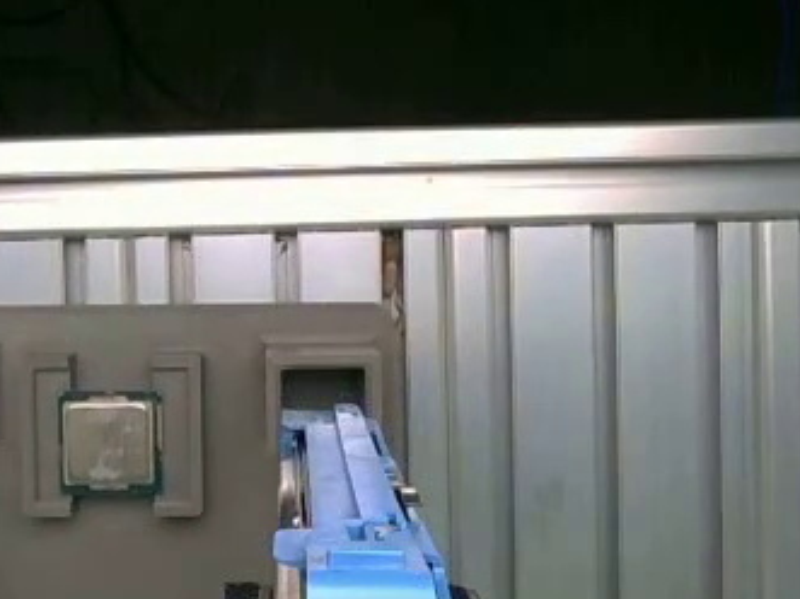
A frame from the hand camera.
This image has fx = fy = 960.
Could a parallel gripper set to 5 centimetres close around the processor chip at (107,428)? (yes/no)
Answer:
Yes.
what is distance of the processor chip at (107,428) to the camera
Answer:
0.341 metres.
